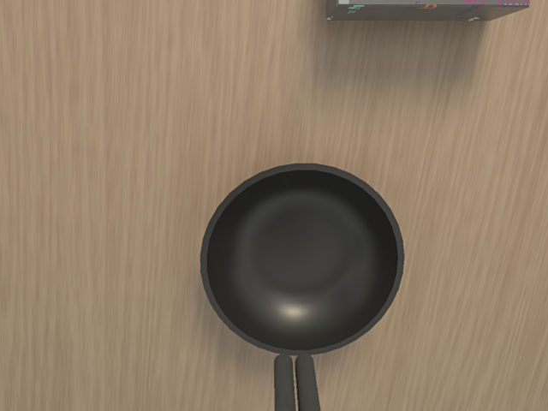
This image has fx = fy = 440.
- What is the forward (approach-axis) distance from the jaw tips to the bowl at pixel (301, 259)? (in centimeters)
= 6.5
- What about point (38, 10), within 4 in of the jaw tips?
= no
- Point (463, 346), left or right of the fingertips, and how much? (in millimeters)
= right: 98
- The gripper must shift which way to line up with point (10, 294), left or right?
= left
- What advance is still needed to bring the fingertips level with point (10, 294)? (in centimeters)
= 6.6
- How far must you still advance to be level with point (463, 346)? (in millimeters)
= 69
